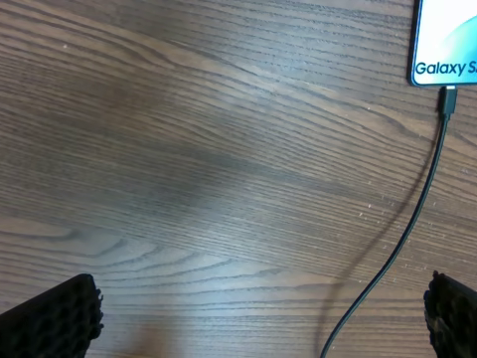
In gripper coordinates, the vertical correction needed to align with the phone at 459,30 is 6.7 centimeters up.
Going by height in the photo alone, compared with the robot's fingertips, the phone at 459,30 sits higher.
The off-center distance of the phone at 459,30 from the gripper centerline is 15.8 centimeters right.
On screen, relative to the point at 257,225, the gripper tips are lower.
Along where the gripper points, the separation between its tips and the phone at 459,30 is 20.0 centimeters.
